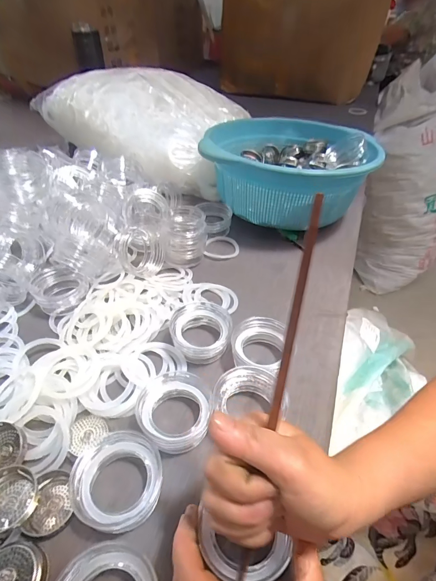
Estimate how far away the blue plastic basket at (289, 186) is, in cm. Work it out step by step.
Opposite edges: (202, 136), (379, 166)
Physical span ≈ 31.2 cm
Span in the image = √((379 - 202)² + (166 - 136)²) = 180 px
Focal length ≈ 340 px
Distance = focal length · physical span / span in the image = 340 · 31.2 / 180 = 58.9 cm
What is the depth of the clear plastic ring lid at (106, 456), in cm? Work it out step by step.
Opposite edges: (116, 431), (116, 534)
Physical span ≈ 8.3 cm
Span in the image = 534 - 431 = 103 px
Distance = focal length · physical span / span in the image = 340 · 8.3 / 103 = 27.4 cm
